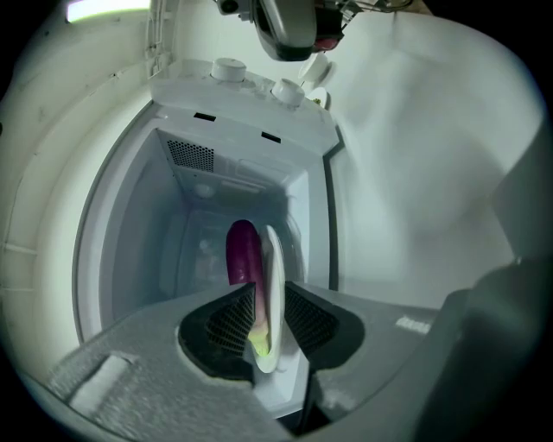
the surface at (x=331, y=243) / the purple eggplant seen at (x=244, y=249) distance (cm): 11.0
distance the surface at (x=295, y=230) to the surface at (x=206, y=219) (cm): 24.2
the purple eggplant seen at (x=244, y=249) camera range (cm): 14.6
straight-line distance the surface at (x=224, y=298) to the surface at (x=359, y=274) (cm): 13.0
direct distance the surface at (x=247, y=122)–the surface at (x=307, y=233) (cm): 14.0
deeper of the surface at (x=359, y=274) and the surface at (x=224, y=298): surface at (x=359, y=274)
depth reading for the surface at (x=247, y=122) (cm): 12.4
camera range to the surface at (x=295, y=230) (cm): 15.5
